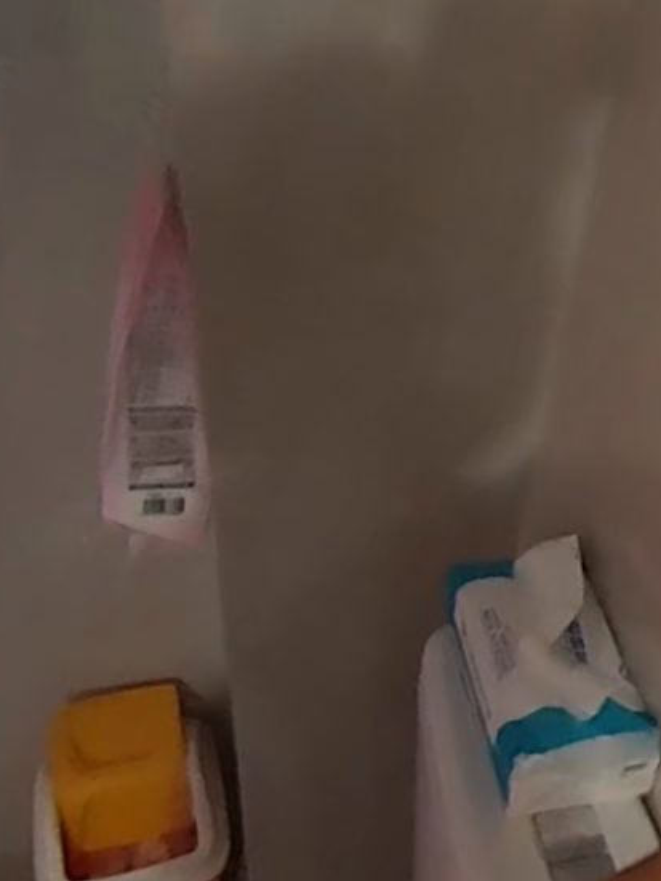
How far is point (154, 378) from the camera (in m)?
0.629
